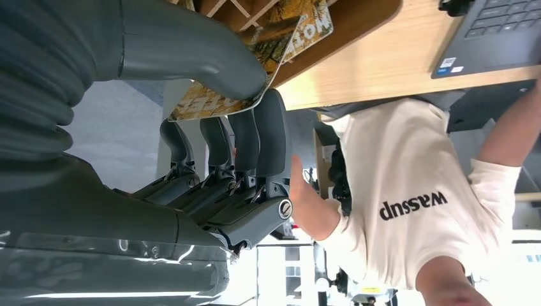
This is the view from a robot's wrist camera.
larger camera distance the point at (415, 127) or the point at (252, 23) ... The point at (415, 127)
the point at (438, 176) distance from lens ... 732 mm
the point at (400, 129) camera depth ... 782 mm
